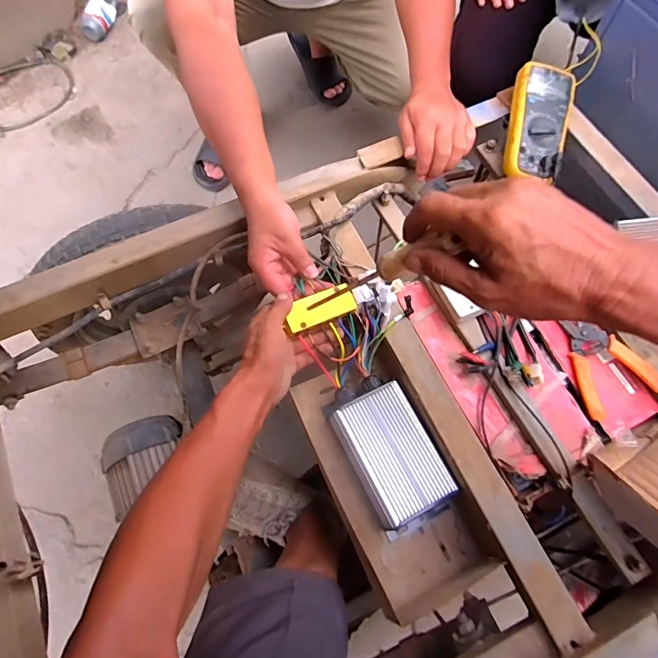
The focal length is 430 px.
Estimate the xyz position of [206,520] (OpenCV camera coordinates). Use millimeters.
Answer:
(-97, 151, 338)

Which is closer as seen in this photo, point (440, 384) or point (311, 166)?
point (440, 384)

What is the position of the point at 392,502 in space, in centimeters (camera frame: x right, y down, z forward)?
(7.3, 19.9, 49.1)

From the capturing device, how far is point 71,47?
1.32 metres

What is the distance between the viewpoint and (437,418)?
0.52 meters

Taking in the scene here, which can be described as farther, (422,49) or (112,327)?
(112,327)

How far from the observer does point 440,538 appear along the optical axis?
52.5 centimetres

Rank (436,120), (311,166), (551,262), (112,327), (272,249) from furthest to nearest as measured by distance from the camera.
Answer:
(311,166)
(112,327)
(436,120)
(272,249)
(551,262)

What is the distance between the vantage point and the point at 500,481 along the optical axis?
48.6cm

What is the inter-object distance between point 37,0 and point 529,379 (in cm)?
165.1

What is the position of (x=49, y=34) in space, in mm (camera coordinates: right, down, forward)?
(-858, -904, 1318)

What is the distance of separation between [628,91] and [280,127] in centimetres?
75.8

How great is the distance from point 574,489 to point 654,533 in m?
0.08

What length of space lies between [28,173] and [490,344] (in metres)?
1.31

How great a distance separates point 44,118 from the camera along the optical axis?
1.26 m

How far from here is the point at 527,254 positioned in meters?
0.26

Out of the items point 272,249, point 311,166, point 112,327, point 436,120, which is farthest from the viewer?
point 311,166

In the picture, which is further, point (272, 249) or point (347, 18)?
point (347, 18)

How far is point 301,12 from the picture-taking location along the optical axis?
89.3 cm

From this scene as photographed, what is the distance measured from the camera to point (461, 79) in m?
0.98

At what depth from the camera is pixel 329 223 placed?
0.60 meters

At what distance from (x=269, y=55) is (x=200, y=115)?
2.905 feet

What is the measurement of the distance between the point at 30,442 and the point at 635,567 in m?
1.14
